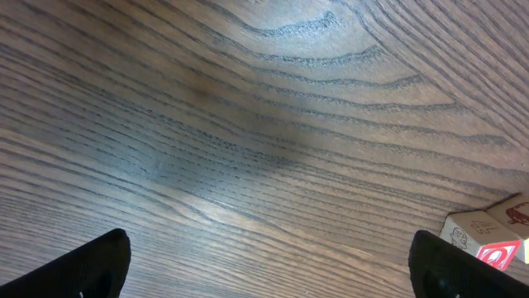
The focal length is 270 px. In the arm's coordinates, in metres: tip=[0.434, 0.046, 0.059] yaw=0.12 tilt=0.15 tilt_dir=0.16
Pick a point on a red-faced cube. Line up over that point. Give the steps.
Red-faced cube: at (473, 231)
Going straight down, the gripper lands at: (247, 158)
Gap right in the image ≈ 0.153 m
Gap up in the image ≈ -0.057 m
Image right, in the arm's axes = (cos(yaw), sin(yaw)) = (cos(0.12), sin(0.12)) = (0.993, 0.120)
Image up, in the arm's axes = (-sin(yaw), cos(yaw)) = (-0.120, 0.993)
Move = gap right · image right + gap up · image up = 0.153 · (0.993, 0.120) + (-0.057) · (-0.120, 0.993) = (0.159, -0.038) m
New position = tip + move = (0.434, 0.046) + (0.159, -0.038) = (0.593, 0.008) m
Length of the move = √(0.159² + (-0.038)²) = 0.163 m
Lined up before moving (within 0.02 m)? 0.163 ≥ 0.02, so no
